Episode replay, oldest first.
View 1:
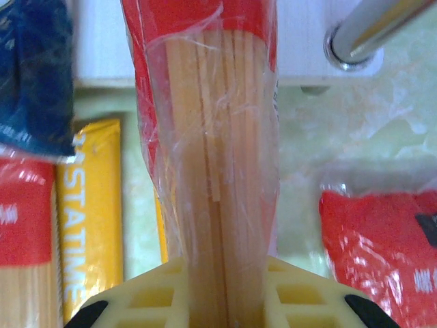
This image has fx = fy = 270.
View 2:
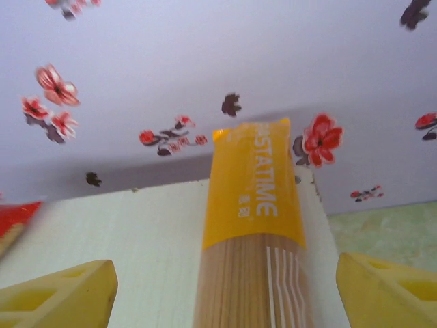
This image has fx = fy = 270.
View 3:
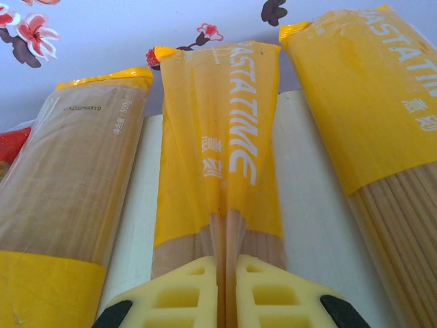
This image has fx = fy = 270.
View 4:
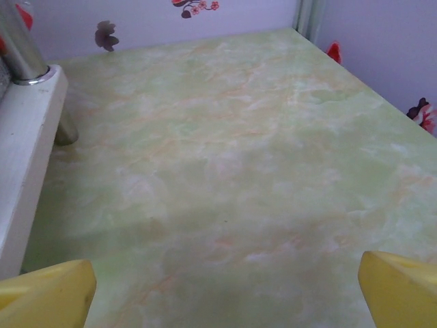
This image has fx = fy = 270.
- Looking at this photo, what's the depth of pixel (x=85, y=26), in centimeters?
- Pixel (x=85, y=26) sits about 36.9 centimeters away.
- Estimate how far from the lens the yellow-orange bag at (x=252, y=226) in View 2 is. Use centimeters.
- That's 19.2 centimeters.
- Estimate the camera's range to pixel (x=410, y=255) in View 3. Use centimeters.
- Approximately 10.2 centimeters.
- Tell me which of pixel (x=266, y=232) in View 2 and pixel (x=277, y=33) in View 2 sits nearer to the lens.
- Pixel (x=266, y=232) in View 2 is in front.
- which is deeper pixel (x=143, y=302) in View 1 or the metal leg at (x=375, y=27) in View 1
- Looks like the metal leg at (x=375, y=27) in View 1.
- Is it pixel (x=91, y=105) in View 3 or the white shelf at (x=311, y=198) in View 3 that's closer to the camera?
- It looks like the white shelf at (x=311, y=198) in View 3 is nearer.
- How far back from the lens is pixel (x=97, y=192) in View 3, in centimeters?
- Estimated at 14.7 centimeters.
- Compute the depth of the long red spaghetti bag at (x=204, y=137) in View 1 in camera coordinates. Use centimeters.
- Its depth is about 6.1 centimeters.
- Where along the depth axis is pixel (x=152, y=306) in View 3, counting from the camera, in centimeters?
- That's 6.2 centimeters.
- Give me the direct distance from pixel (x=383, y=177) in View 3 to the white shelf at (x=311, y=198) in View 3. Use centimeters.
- approx 3.7 centimeters
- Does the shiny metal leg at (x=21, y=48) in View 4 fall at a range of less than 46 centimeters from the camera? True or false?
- true
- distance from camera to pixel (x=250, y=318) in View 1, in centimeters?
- Somewhere near 6.4 centimeters.
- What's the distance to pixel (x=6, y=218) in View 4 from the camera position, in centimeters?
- Pixel (x=6, y=218) in View 4 sits about 12.2 centimeters away.
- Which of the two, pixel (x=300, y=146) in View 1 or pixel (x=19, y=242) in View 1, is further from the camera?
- That's pixel (x=300, y=146) in View 1.
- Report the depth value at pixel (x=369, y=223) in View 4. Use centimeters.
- Roughly 18.9 centimeters.
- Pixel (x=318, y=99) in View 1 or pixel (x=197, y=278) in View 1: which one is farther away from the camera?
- Pixel (x=318, y=99) in View 1 is further away.
